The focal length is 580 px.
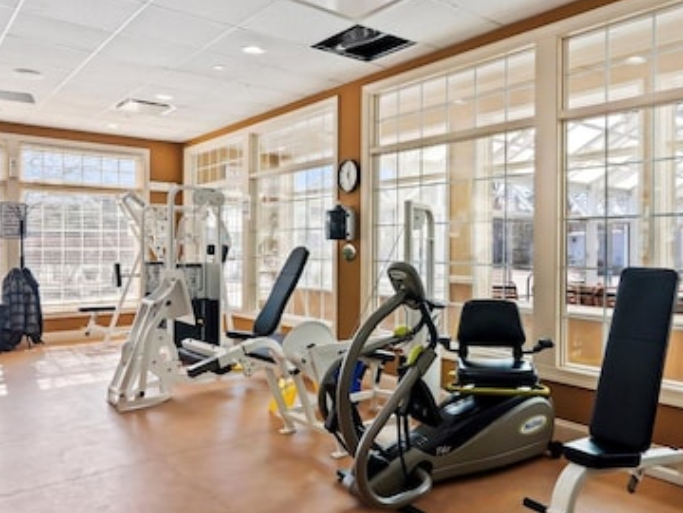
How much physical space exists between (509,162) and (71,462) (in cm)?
359

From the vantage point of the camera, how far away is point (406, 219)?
4120 millimetres

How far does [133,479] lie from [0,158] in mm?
5996

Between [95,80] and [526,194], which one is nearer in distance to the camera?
[526,194]

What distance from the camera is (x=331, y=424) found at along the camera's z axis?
3.36 metres

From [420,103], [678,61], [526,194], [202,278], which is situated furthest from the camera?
[202,278]

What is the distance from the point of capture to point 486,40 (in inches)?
172

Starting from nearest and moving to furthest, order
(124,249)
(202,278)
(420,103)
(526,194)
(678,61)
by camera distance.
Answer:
(678,61)
(526,194)
(420,103)
(202,278)
(124,249)

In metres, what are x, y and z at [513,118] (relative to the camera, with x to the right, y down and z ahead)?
(1.30, -1.03, 4.27)

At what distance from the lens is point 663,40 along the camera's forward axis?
11.7ft

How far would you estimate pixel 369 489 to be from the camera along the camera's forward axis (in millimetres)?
2877

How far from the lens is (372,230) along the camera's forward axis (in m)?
5.48

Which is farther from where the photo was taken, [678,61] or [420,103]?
[420,103]

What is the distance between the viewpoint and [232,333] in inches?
193

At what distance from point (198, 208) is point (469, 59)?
2.87m

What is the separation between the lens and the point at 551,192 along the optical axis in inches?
153

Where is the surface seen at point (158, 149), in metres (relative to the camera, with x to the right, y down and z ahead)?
(-2.73, -1.61, 8.85)

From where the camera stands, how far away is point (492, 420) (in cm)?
338

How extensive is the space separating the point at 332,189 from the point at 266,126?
1.56 metres

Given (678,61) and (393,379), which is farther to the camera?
(393,379)

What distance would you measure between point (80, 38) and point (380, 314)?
343 centimetres

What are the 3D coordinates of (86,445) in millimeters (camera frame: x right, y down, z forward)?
(-1690, 1255, 3994)

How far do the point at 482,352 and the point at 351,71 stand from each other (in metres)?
2.81
